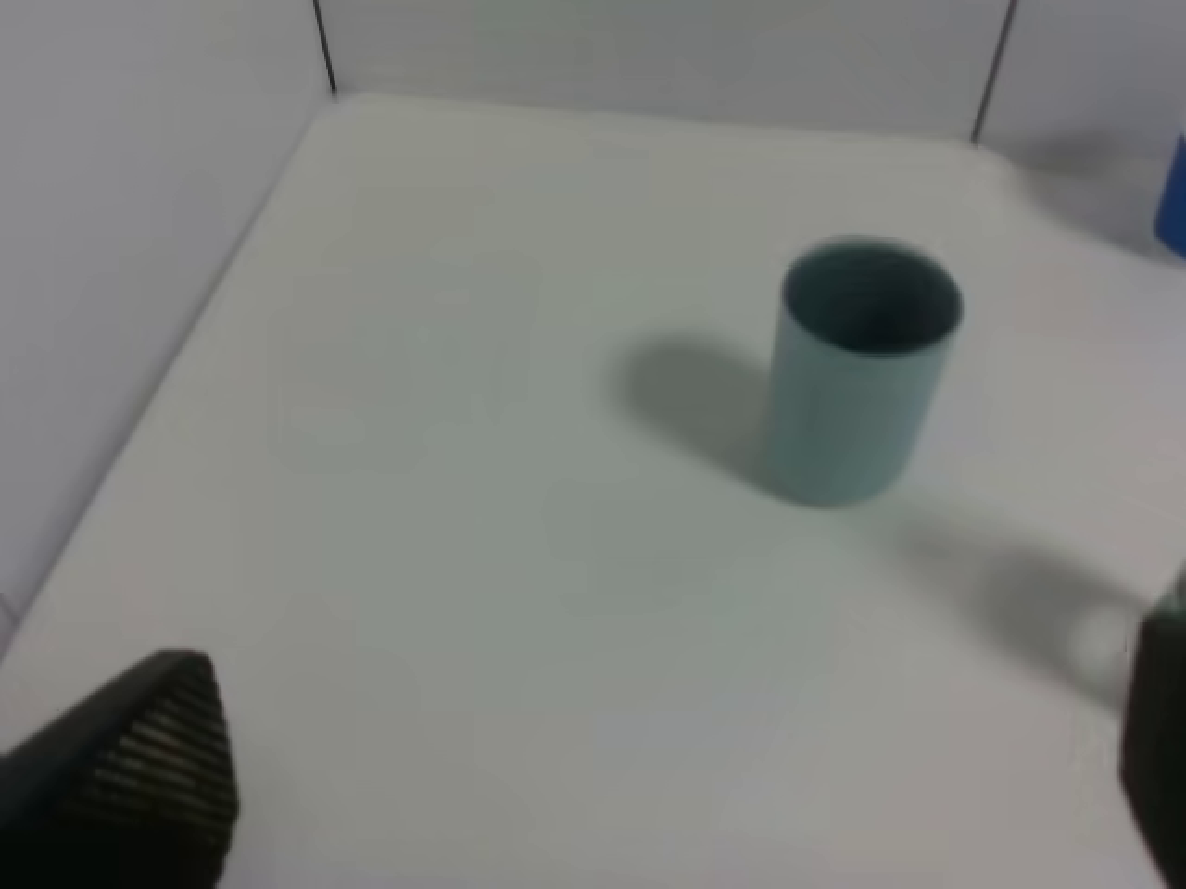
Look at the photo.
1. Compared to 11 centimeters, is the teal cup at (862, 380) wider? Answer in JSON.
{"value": false}
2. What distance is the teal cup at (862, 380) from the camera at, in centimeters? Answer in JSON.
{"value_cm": 43.3}
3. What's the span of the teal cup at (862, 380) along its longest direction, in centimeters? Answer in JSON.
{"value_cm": 11.3}
